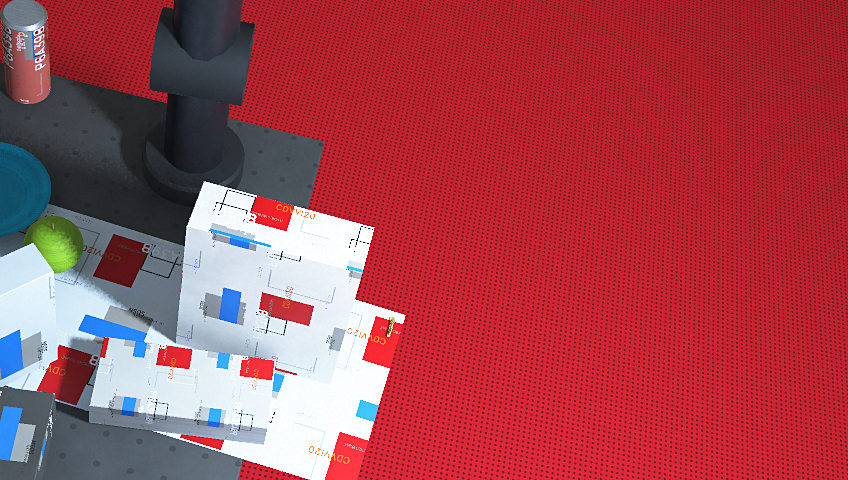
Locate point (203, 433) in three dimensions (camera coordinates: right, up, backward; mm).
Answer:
(-233, -205, -1387)

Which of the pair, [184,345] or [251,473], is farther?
[251,473]

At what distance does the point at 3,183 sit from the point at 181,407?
374 millimetres

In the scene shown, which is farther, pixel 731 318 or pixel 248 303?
pixel 731 318

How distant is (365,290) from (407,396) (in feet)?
0.711

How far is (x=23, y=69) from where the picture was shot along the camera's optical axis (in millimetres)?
1555

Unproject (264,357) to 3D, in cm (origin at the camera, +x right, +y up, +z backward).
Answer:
(-17.5, -12.9, -144.2)

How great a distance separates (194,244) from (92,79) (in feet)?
4.103

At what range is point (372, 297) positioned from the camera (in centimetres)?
228.7

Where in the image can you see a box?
[182,391]

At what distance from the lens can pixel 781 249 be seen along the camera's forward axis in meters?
2.544

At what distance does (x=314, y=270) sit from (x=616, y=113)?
58.66 inches

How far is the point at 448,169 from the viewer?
2493 millimetres

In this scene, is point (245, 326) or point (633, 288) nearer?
point (245, 326)

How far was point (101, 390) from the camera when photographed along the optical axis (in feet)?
4.462

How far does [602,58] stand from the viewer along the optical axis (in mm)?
2758

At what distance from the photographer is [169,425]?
1.375 m

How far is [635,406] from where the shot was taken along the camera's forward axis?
226.4cm
